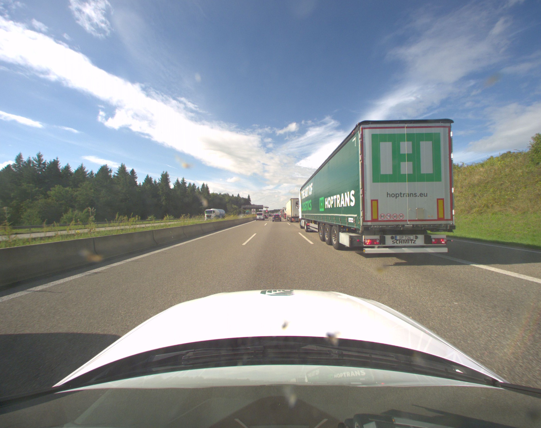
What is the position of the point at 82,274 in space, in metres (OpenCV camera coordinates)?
(-5.28, 1.67, 5.57)

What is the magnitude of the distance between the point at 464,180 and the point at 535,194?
1028cm

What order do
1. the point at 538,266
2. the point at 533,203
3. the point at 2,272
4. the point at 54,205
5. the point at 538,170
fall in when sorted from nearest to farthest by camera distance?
1. the point at 2,272
2. the point at 538,266
3. the point at 533,203
4. the point at 538,170
5. the point at 54,205

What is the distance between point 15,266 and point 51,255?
86cm

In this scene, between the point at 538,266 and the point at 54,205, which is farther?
the point at 54,205

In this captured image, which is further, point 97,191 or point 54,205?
point 97,191

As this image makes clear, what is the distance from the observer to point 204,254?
317 inches

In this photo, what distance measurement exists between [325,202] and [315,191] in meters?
2.61

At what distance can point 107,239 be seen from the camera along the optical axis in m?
7.99

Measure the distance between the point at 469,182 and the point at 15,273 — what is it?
29.0 metres

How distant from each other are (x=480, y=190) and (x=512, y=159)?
6.48 metres

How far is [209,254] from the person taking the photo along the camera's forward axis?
7976mm

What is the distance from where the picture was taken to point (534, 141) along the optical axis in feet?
54.6

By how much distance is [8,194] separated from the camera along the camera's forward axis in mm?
69447

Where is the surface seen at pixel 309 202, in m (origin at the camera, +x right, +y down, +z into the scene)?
(2.52, -0.73, 14.38)

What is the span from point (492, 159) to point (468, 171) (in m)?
2.14

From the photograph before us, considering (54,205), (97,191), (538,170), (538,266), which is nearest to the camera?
(538,266)

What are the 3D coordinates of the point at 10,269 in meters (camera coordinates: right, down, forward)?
(-6.56, 1.39, 5.04)

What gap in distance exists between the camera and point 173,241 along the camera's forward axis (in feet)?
41.3

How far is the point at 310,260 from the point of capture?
6.52 meters

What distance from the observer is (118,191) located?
3078 inches

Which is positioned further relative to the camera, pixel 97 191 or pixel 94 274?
pixel 97 191

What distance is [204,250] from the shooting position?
9.03m
